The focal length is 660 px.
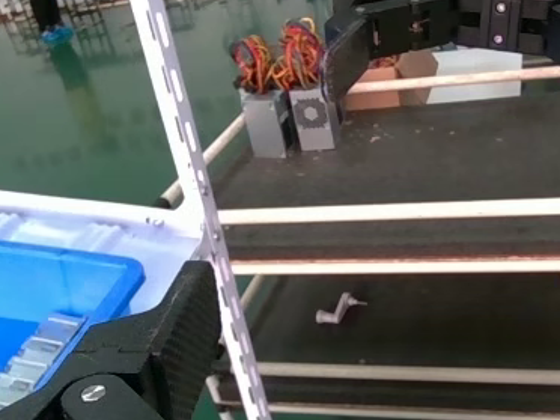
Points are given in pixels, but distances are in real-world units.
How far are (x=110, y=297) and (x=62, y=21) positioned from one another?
6.001 meters

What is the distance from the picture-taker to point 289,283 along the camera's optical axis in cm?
174.0

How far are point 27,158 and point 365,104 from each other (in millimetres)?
2863

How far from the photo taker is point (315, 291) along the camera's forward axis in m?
1.683

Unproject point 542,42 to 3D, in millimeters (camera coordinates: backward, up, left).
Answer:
(-292, 78, -121)

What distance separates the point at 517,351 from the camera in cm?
131.4

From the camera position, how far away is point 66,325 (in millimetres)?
553

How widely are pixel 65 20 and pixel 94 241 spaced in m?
5.893

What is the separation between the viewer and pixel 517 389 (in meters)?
1.243

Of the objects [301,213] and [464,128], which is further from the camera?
[464,128]

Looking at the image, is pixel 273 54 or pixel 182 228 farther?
pixel 273 54

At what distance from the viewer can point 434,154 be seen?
1.406m

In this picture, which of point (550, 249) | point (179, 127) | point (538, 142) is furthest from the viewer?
point (538, 142)

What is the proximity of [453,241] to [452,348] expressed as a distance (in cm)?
36.2

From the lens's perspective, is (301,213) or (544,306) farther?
(544,306)

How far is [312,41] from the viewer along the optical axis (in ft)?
5.159

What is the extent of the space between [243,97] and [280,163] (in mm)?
187

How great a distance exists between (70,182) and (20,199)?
126.08 inches

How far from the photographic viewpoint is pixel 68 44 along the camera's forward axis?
19.426 feet

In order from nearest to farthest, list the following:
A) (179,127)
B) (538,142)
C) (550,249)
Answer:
(179,127), (550,249), (538,142)

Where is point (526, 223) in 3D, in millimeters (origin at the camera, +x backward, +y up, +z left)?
(-1056, -22, -414)

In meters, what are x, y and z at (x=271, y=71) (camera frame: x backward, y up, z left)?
(-1.568, 0.321, 0.013)

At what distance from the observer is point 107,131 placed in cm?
440.4
